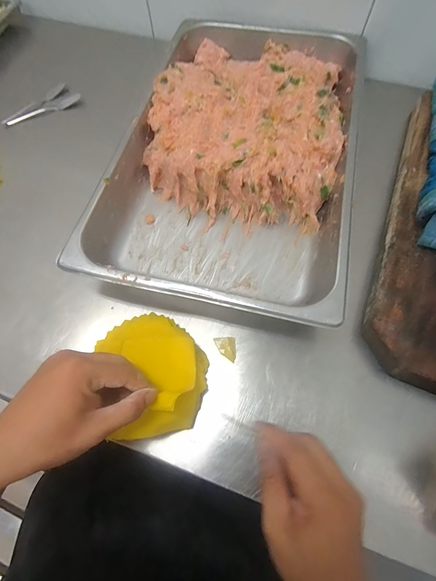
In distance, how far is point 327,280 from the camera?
329 mm

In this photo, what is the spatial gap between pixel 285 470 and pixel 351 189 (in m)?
0.317

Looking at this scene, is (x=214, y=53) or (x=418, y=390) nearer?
(x=418, y=390)

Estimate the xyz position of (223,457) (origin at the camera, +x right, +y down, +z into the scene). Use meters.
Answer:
(0.005, 0.176, 0.313)

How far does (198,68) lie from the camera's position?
1.453 ft

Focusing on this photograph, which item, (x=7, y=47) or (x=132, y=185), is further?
(x=7, y=47)

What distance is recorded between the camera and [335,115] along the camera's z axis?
1.461 feet

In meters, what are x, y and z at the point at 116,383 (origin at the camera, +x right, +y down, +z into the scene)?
(-0.087, 0.080, 0.254)

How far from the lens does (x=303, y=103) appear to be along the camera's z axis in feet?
1.459

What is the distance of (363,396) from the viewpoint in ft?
1.076

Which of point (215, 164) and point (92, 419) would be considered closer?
point (92, 419)

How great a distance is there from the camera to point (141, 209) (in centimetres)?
43.2

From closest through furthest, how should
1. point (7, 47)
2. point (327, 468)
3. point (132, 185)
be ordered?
point (327, 468)
point (132, 185)
point (7, 47)

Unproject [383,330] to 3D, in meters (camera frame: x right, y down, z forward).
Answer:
(0.179, 0.043, 0.322)

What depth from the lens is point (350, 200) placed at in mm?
357

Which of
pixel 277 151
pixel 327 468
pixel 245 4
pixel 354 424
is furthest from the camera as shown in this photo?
pixel 245 4

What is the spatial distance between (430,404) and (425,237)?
188 mm

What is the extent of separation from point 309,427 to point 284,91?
1.552 feet

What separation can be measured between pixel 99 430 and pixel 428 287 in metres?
0.368

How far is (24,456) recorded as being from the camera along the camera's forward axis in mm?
208

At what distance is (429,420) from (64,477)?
0.456 meters

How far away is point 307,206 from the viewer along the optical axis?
0.390 metres

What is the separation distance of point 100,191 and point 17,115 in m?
0.310
